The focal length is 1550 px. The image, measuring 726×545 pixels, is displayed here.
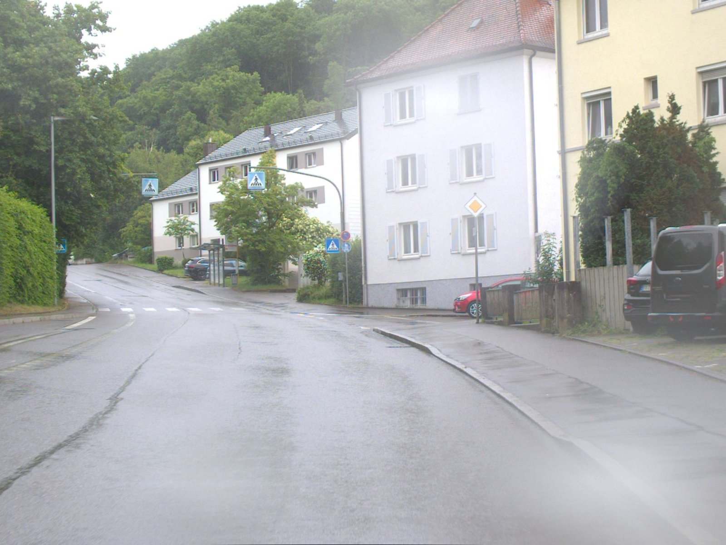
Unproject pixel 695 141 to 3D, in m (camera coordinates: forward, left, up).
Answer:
(33.33, -7.11, 2.79)

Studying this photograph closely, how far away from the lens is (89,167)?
6578 cm

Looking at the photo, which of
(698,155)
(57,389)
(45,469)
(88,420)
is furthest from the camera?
(698,155)

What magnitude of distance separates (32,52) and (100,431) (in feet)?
172

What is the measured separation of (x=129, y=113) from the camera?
223 ft

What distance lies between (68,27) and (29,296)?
53.9 feet

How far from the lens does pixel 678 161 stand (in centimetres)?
3291

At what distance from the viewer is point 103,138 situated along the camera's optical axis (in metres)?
66.4

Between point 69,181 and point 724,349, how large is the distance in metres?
47.4

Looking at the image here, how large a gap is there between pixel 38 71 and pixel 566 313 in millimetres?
39494

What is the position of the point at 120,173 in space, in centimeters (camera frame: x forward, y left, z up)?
(7018, 1100, 447)

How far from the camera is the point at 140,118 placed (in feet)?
225

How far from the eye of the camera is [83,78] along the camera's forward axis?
2575 inches

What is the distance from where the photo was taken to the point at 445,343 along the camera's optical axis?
28.6m

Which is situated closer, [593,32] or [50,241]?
[593,32]

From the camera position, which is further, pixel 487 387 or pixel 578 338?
pixel 578 338

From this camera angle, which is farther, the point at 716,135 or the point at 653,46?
the point at 653,46

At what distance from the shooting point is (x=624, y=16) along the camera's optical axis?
39.4 m

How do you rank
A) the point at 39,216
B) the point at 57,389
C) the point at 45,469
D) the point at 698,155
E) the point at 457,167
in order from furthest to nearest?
the point at 457,167 → the point at 39,216 → the point at 698,155 → the point at 57,389 → the point at 45,469

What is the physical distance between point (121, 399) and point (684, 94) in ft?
65.8

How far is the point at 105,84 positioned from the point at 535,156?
65.6 ft

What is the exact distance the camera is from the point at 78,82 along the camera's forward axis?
6559cm

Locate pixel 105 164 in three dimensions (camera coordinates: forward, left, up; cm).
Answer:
(7133, 1185, 495)
